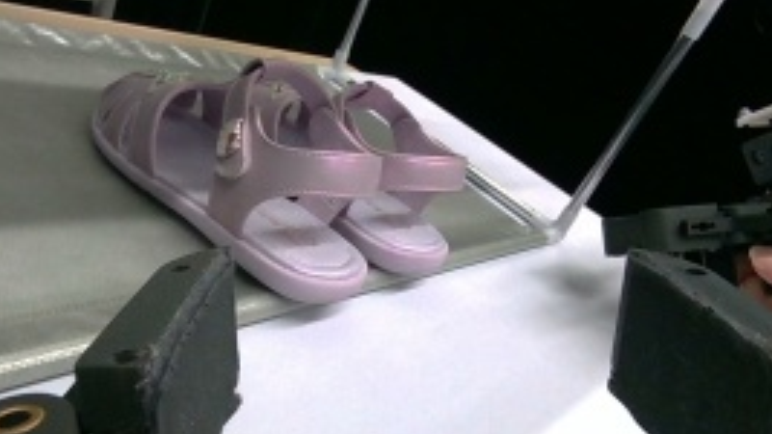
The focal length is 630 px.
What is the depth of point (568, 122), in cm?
133.5
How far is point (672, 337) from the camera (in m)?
0.085
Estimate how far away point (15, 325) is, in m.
0.192
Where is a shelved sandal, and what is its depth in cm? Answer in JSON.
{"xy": [186, 134], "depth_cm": 32.2}
